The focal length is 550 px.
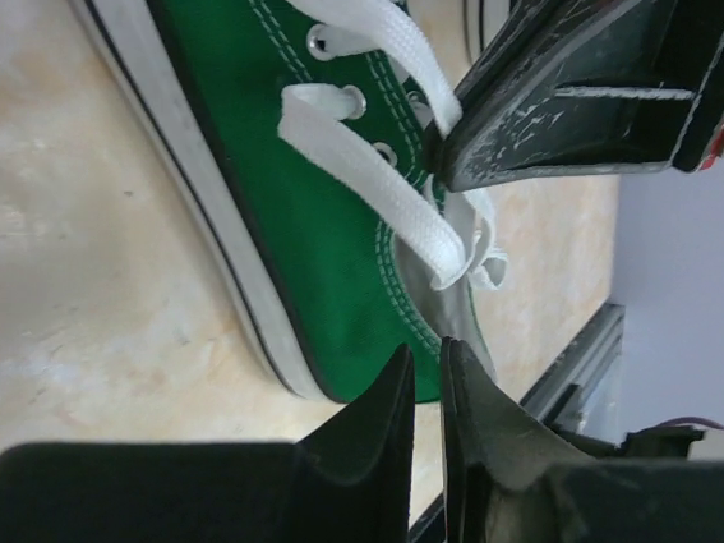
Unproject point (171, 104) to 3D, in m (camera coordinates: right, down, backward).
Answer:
(-0.049, -0.044, -0.154)

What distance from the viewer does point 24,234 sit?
150 mm

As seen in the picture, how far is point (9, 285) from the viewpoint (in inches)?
5.86

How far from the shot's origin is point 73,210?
0.518 feet

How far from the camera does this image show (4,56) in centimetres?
14.1

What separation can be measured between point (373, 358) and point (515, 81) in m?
0.108

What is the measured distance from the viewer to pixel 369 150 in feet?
0.384

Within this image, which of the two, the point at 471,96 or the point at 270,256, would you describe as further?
the point at 270,256

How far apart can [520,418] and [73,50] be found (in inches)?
5.64

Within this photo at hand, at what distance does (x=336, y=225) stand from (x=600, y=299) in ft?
1.781

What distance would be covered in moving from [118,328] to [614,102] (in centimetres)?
16.0

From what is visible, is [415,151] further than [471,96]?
Yes

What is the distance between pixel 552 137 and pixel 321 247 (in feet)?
0.254

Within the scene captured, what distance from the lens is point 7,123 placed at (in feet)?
0.472

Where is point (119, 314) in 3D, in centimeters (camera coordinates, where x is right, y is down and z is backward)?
(-7.1, 1.3, -17.2)

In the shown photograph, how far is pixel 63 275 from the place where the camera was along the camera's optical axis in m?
0.159

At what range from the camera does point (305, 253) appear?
0.177 m

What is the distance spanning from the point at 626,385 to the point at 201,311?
0.734 m

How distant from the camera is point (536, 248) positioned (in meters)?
0.437

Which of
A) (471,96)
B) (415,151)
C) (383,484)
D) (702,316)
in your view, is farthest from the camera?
(702,316)

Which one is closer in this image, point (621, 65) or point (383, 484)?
point (383, 484)

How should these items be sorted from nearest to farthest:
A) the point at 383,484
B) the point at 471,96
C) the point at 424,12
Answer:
the point at 383,484, the point at 471,96, the point at 424,12

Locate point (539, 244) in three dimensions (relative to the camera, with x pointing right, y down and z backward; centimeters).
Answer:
(14.6, -2.2, -43.9)
